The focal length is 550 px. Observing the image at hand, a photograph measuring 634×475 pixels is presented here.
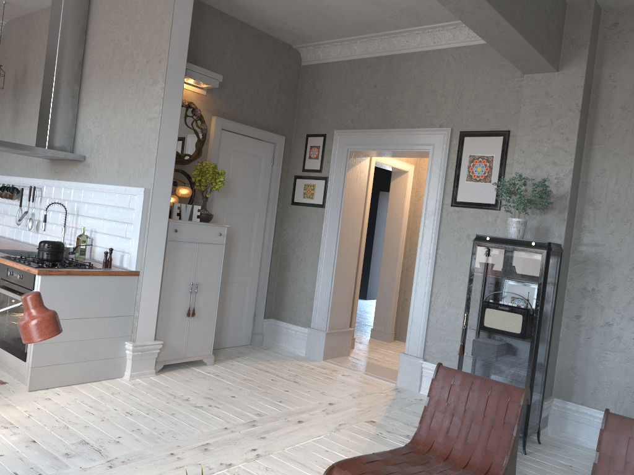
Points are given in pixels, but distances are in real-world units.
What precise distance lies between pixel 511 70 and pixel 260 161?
8.64 feet

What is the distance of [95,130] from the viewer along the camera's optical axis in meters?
4.93

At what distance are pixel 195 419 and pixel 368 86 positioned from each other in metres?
3.55

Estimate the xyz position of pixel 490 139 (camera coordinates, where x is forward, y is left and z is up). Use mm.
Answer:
(4697, -1285, 840)

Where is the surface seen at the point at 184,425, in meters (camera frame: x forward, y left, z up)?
(3.54, 1.00, -1.22)

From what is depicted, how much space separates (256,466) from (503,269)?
6.96ft

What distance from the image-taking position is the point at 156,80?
4380mm

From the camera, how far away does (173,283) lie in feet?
15.1

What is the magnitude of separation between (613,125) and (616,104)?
153 mm

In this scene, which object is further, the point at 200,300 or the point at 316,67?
the point at 316,67

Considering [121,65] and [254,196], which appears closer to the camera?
[121,65]

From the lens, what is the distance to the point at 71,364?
4.01m

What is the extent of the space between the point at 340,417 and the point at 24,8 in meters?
5.34

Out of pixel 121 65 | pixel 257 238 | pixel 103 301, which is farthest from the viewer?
pixel 257 238

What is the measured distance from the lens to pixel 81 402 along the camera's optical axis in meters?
3.71

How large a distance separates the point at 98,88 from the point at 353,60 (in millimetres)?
2480

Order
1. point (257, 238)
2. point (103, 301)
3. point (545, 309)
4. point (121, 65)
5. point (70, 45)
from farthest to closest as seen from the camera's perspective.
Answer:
point (257, 238) → point (70, 45) → point (121, 65) → point (103, 301) → point (545, 309)

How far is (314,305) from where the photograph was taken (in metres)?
5.77

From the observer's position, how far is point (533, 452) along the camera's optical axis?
3.81m

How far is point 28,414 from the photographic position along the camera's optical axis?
341cm

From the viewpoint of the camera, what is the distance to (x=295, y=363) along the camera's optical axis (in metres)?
5.42

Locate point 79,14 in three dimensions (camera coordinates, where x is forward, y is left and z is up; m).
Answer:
(5.06, 2.41, 2.06)

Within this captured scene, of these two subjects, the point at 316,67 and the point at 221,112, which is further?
the point at 316,67
